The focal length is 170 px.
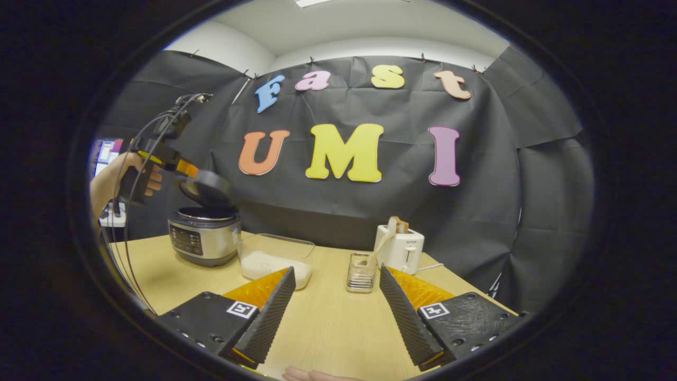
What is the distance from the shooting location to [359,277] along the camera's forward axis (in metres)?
0.42

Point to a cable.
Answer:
(126, 227)

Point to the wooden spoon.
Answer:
(376, 249)

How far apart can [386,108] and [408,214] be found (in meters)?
0.59

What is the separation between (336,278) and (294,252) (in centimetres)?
25.6

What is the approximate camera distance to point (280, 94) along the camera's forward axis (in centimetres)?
88.3

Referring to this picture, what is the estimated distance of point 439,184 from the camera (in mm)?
638

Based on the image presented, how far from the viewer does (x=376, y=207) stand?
720mm

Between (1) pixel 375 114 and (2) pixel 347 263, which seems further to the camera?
(1) pixel 375 114

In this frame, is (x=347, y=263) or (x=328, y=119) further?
(x=328, y=119)

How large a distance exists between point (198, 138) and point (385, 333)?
4.448ft

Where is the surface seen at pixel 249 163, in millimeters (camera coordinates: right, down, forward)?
(-495, -283, 888)

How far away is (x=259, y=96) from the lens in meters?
0.93

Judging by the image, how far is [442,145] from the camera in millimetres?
619

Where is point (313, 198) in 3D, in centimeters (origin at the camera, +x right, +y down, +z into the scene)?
(-9.8, -4.1, 78.8)

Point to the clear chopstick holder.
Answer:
(361,273)

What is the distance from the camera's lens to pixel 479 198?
1.987 feet

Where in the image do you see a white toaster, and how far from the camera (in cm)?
[402,245], 48.6 cm

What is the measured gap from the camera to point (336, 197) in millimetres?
764

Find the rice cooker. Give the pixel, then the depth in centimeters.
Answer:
(203,240), 38.2 centimeters

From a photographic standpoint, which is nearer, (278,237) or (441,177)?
(441,177)

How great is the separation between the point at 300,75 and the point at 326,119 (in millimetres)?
546
